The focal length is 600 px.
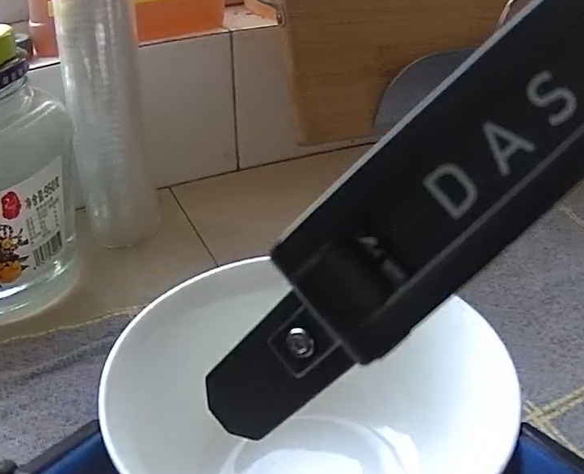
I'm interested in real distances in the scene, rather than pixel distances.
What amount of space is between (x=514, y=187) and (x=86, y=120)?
310 mm

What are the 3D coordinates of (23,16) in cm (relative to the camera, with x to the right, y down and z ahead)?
(-22.0, -18.4, 43.6)

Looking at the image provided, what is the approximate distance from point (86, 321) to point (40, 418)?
0.238 feet

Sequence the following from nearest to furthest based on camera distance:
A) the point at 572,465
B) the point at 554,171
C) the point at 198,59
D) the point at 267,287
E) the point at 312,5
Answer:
the point at 554,171 < the point at 572,465 < the point at 267,287 < the point at 312,5 < the point at 198,59

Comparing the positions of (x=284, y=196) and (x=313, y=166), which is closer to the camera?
(x=284, y=196)

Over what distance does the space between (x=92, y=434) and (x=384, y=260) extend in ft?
0.291

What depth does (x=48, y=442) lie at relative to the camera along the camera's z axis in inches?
9.25

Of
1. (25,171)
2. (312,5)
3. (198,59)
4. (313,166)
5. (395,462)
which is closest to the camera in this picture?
(395,462)

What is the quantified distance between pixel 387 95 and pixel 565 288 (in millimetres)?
160

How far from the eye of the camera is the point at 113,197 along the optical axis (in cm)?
35.8

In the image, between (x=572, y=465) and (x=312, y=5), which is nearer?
(x=572, y=465)

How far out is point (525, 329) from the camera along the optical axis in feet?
0.973

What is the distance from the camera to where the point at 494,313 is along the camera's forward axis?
1.013ft

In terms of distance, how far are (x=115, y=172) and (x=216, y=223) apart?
77mm

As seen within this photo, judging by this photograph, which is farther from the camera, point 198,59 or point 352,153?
point 352,153

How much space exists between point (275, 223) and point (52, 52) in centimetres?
19.2

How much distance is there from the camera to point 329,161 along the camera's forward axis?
473mm

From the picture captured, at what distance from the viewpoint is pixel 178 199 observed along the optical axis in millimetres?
424

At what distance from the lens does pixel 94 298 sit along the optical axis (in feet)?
1.070

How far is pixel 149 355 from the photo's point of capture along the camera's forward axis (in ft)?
0.517

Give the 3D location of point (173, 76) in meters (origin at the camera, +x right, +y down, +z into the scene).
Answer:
(-0.082, -0.112, 0.402)

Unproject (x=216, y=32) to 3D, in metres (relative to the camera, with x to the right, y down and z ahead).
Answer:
(-0.054, -0.144, 0.404)

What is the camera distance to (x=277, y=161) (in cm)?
47.1
